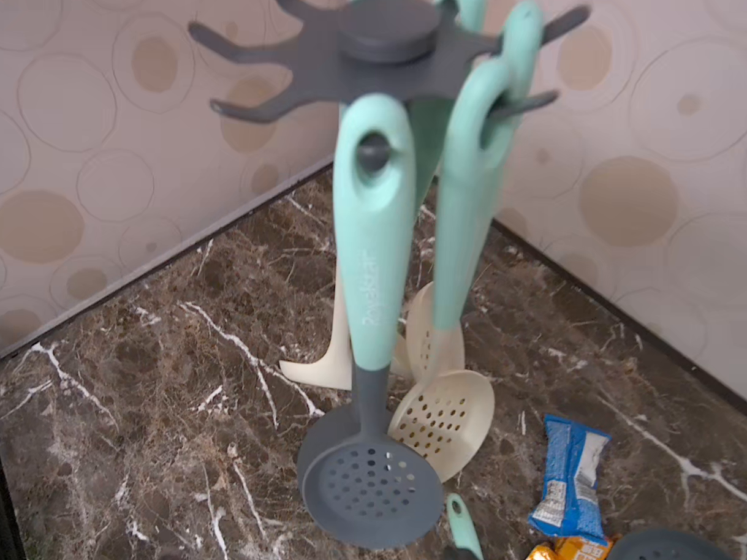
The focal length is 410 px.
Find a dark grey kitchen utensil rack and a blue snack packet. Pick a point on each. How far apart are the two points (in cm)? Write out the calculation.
Dark grey kitchen utensil rack: pixel (389, 31), depth: about 10.4 cm
Blue snack packet: pixel (570, 475), depth: about 40.3 cm
Difference in the image plane: about 30.5 cm
Depth difference = 40.3 - 10.4 = 29.9 cm
Distance = sqrt(difference in the image plane^2 + depth difference^2) = sqrt(30.5^2 + 29.9^2) = 42.7 cm
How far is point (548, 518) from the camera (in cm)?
38.7
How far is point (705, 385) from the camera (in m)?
0.47
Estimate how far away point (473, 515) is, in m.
0.42
